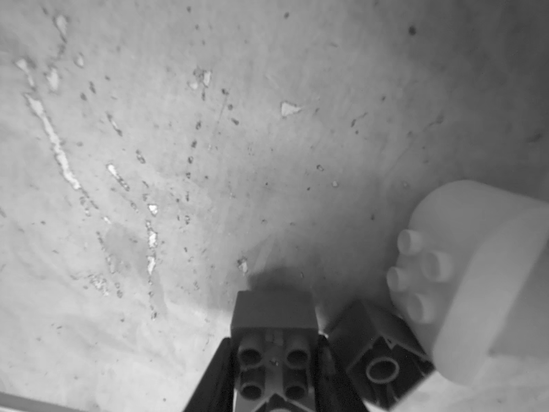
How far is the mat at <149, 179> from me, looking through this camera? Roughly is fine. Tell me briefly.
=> Somewhere near 9 cm.
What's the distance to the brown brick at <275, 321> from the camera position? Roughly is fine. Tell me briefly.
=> 8 cm or so.
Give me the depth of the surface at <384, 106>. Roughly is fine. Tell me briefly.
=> Looks like 8 cm.
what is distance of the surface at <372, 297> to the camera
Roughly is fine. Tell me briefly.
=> Estimated at 11 cm.
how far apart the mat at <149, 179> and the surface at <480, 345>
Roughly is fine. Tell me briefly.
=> Somewhere around 13 cm.
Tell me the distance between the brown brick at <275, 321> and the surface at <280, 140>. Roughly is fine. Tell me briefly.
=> ~6 cm
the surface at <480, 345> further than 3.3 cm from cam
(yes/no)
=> yes
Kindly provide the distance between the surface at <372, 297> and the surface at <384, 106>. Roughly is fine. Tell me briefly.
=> Approximately 8 cm.
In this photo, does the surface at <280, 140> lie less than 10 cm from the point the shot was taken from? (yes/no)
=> yes
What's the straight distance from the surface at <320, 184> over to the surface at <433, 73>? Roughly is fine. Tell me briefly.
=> About 5 cm, straight-line.
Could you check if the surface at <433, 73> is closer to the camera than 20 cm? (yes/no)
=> yes
